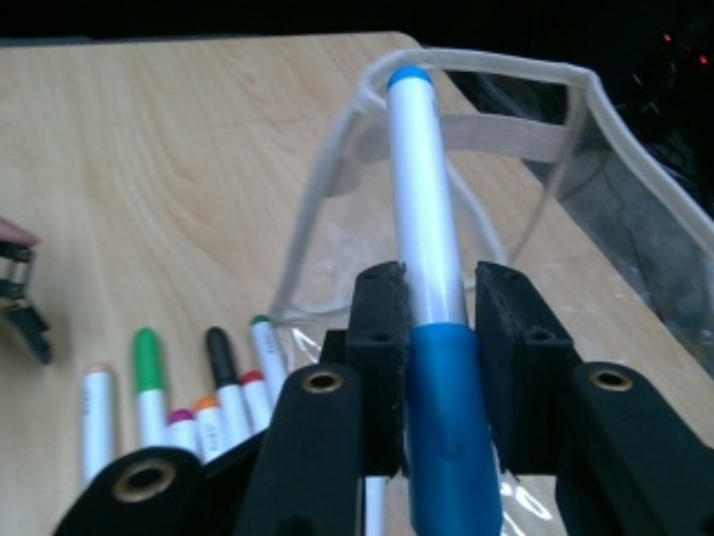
<question>What's the z-distance of the point at x=1, y=97 from the camera?
(a) 38.6 inches
(b) 18.1 inches</question>
<answer>(b) 18.1 inches</answer>
<question>What's the z-distance of the point at x=184, y=349 from the camera?
(a) 13.4 inches
(b) 6.4 inches</question>
<answer>(a) 13.4 inches</answer>
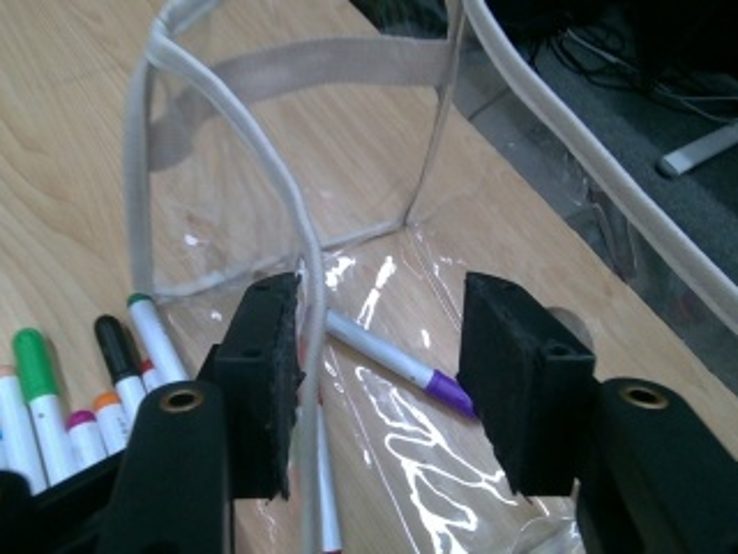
<question>What's the z-distance of the point at x=257, y=201 from the camera?
(a) 8.8 inches
(b) 15.1 inches</question>
<answer>(b) 15.1 inches</answer>
<question>What's the z-distance of the point at x=1, y=416 from the camera?
(a) 10.3 inches
(b) 6.3 inches</question>
<answer>(a) 10.3 inches</answer>
